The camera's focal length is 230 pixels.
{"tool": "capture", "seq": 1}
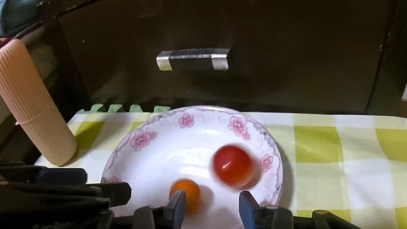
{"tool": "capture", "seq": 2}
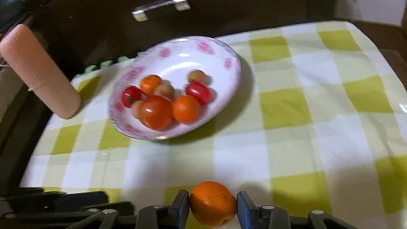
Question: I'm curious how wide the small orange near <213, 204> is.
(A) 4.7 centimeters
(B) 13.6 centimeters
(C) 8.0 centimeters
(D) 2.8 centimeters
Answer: D

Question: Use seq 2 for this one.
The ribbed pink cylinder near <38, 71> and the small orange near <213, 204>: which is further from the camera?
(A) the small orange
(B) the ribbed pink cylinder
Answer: B

